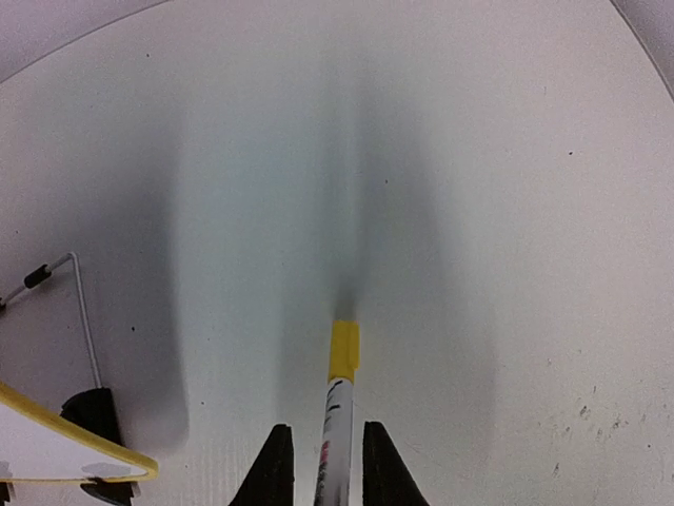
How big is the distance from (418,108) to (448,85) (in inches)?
1.18

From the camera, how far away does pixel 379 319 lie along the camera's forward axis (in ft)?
0.590

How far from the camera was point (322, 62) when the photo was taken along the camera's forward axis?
0.782 ft

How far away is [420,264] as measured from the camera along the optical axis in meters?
0.185

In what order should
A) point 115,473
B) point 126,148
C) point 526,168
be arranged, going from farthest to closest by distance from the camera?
point 126,148 > point 526,168 > point 115,473

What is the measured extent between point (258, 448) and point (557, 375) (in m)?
0.160

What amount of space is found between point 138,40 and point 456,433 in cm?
42.7

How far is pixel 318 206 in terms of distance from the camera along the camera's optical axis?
0.204 m

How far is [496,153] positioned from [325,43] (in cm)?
15.1

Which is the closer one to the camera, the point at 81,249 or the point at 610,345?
the point at 610,345

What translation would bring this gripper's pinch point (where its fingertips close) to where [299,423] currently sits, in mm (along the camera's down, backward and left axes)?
(34, -76, 17)

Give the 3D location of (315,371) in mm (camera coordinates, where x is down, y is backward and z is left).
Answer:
(59, -177, 7)

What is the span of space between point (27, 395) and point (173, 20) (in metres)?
0.369

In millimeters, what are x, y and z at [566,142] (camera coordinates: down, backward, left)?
(-72, -192, -153)

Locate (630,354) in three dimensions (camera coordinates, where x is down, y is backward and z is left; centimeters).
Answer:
(5.6, -14.9, -16.9)

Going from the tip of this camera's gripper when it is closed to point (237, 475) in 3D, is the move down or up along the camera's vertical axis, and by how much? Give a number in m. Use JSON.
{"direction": "down", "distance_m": 0.067}

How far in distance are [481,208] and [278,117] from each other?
0.141 meters

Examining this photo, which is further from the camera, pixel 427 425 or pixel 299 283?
pixel 299 283

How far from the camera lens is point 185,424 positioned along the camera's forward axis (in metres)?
0.178

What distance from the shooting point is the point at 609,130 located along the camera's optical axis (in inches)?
7.48

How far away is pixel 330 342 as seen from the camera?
0.592 feet

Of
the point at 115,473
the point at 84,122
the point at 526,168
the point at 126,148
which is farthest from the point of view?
the point at 84,122

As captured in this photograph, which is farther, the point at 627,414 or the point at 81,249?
the point at 81,249

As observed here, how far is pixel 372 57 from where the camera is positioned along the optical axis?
0.233 meters

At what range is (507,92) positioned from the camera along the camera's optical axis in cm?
20.9

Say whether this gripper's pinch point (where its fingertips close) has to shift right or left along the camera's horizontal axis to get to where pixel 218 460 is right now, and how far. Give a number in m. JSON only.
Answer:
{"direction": "left", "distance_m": 0.062}

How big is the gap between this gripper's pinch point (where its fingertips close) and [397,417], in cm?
8.2
